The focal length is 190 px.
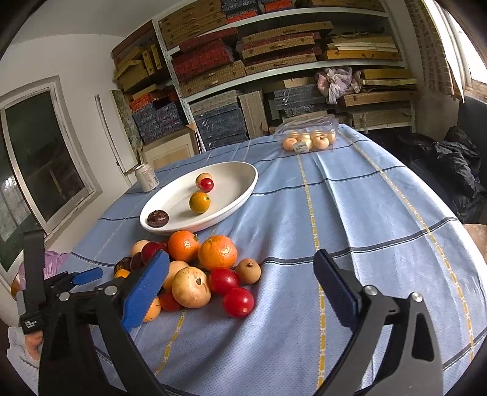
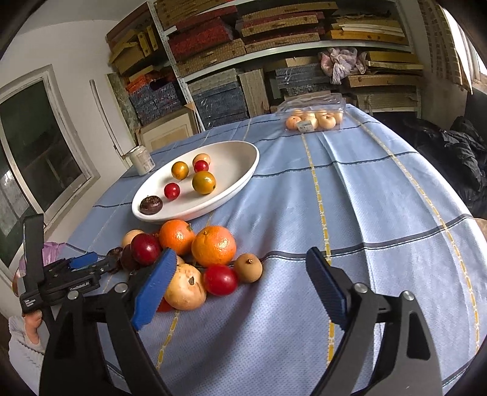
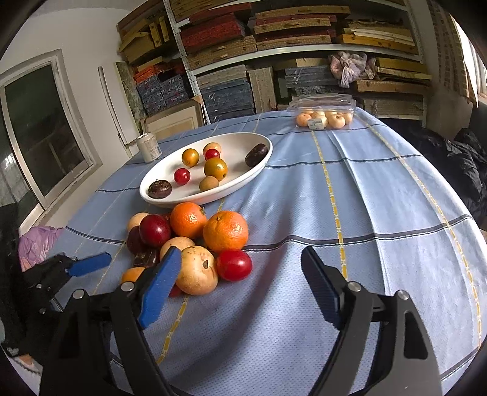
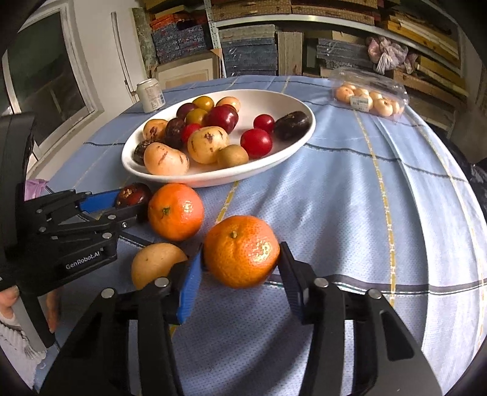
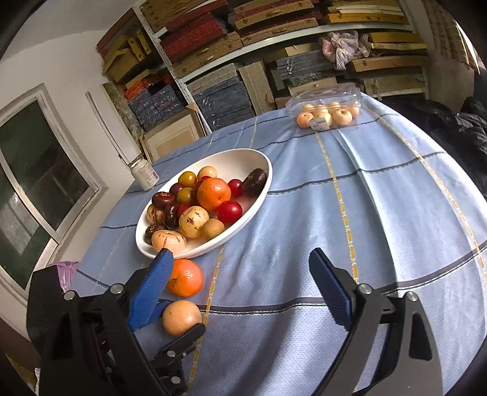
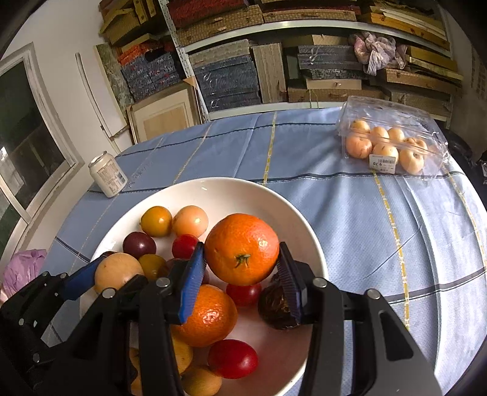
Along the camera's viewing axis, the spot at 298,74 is 956mm out.
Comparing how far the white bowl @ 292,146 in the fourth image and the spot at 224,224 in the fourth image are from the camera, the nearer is the spot at 224,224 in the fourth image.
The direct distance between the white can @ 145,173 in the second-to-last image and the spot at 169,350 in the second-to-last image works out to 485mm.
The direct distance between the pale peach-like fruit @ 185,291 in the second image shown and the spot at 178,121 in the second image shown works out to 1441mm.
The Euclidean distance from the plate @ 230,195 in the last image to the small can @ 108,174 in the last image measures 280mm.
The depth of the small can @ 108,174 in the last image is 307mm.
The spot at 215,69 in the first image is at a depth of 1117mm.
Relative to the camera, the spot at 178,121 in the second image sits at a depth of 1326mm.
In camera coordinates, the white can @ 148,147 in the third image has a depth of 508mm.
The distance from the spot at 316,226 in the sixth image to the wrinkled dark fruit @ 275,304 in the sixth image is 99mm.
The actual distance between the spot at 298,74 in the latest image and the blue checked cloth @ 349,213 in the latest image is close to 1159mm.
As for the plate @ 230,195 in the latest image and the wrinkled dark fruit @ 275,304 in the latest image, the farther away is the plate.
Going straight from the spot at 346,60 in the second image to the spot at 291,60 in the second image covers 399mm.
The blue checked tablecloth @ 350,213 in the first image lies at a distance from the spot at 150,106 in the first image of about 1798mm.
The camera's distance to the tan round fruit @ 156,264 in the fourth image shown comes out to 107mm.
